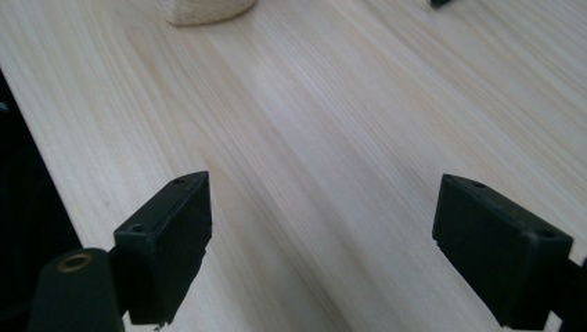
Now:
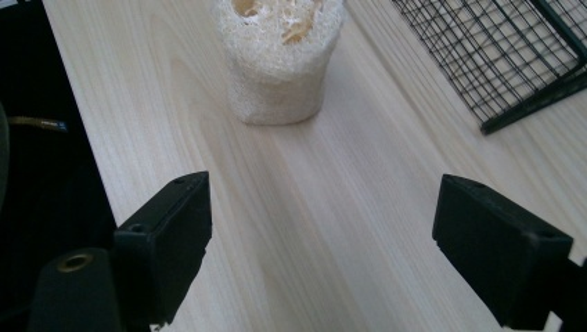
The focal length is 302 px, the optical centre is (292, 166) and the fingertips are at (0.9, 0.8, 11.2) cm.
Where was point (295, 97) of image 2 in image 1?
out of view
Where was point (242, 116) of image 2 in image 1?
[170, 17]
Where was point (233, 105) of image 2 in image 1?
[158, 6]
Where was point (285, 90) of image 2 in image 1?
out of view
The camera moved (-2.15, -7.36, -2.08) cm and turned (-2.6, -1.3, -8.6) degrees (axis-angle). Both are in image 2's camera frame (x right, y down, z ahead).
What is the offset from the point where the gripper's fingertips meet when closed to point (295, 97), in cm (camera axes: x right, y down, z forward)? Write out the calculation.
Match in image 1: out of view, so can't triangulate
Estimated depth ≈ 16.7 cm
Right of the camera = (x − centre x) × depth / focal length = (295 − 292) × 16.7 / 302 = 0.2 cm
Down from the camera = (y − centre y) × depth / focal length = (97 − 166) × 16.7 / 302 = -3.8 cm
Offset = (right, down, depth) − fingertips = (0.2, -3.8, 16.7) − (0.9, 0.8, 11.2) = (-0.7, -4.6, 5.5) cm
Between the fingers? no
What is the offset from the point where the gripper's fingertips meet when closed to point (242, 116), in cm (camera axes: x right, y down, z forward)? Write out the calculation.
Match in image 1: (170, 17)
Lens distortion: small
With the camera's turn undone = (170, 17) rotated by (2.6, 1.3, 8.6) degrees = (200, -16)
Parallax in y = -16 − 116 = -132 px
Pixels from centre = -16 − 166 = -182 px
Depth = (focal length × move down − pixels from centre × move ahead) / parallax = (302 × (-7.36) − (-182) × (-2.08)) / (-132) = (-2222.72 − 378.56) / (-132) = -2601.28 / (-132) = 19.7 cm
Right of the camera = (x − centre x) × depth / focal length = (242 − 292) × 19.7 / 302 = -3.3 cm
Down from the camera = (y − centre y) × depth / focal length = (116 − 166) × 19.7 / 302 = -3.3 cm
Offset = (right, down, depth) − fingertips = (-3.3, -3.3, 19.7) − (0.9, 0.8, 11.2) = (-4.2, -4.1, 8.5) cm
Between the fingers? no
